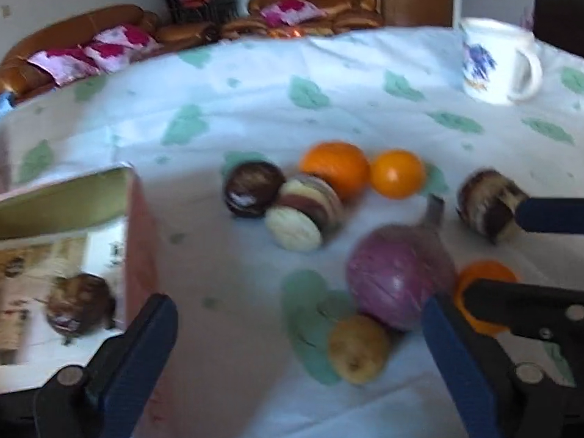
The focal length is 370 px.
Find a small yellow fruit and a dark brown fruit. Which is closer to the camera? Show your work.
Small yellow fruit: at (359, 343), depth ≈ 14.0 cm
Dark brown fruit: at (250, 188), depth ≈ 23.5 cm
Comparison: 14.0 < 23.5
Closer: small yellow fruit
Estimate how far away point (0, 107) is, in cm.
99.6
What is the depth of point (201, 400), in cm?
14.1
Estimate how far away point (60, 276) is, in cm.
20.3
